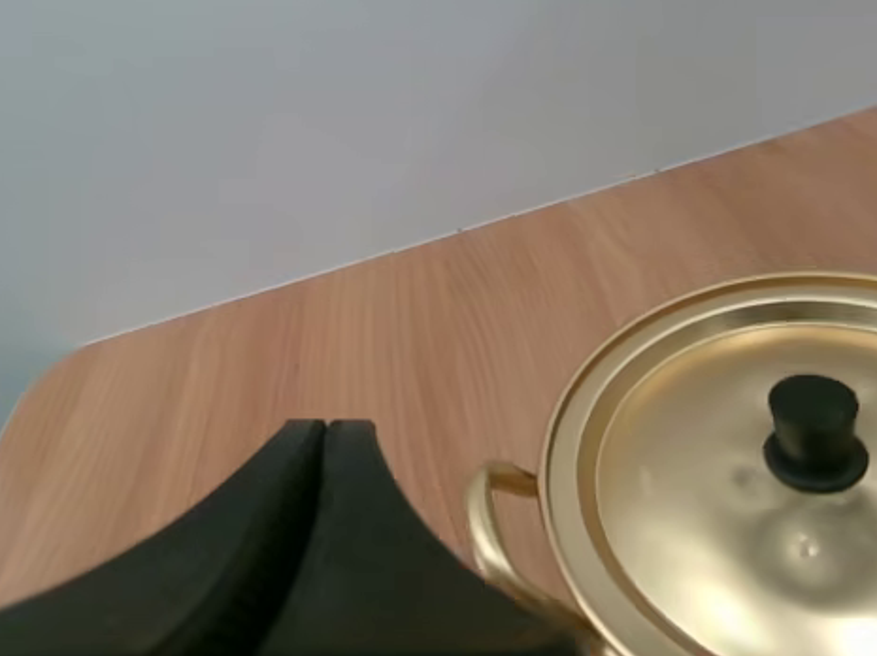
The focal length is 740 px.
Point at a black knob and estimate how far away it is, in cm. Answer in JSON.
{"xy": [815, 455], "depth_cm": 19.9}
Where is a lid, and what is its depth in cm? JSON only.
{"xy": [768, 466], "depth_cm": 21.3}
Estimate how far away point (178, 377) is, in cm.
48.3
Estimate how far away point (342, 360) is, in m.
0.444
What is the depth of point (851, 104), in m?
0.475
